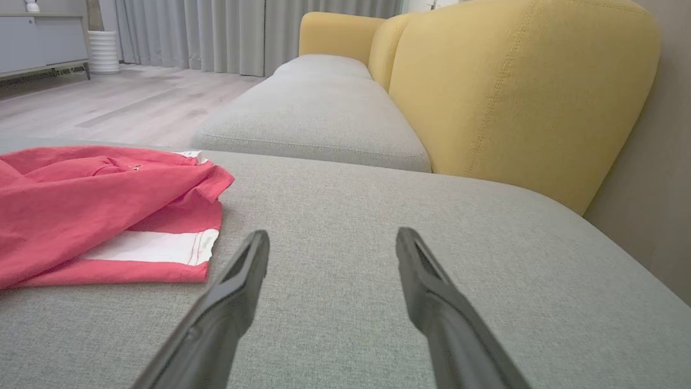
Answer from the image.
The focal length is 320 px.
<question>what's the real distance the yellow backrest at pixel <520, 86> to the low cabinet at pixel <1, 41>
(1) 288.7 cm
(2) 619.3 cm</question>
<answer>(1)</answer>
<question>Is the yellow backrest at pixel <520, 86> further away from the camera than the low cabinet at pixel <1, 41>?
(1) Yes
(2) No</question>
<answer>(2)</answer>
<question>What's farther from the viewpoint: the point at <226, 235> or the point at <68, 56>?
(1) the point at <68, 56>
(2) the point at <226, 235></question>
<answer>(1)</answer>
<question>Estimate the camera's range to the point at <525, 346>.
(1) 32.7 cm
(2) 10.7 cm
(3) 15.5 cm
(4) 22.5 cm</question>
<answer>(4)</answer>
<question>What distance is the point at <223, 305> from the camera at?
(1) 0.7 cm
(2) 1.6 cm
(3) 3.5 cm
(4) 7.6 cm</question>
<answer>(4)</answer>
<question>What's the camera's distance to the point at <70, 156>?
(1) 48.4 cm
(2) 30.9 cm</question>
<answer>(2)</answer>
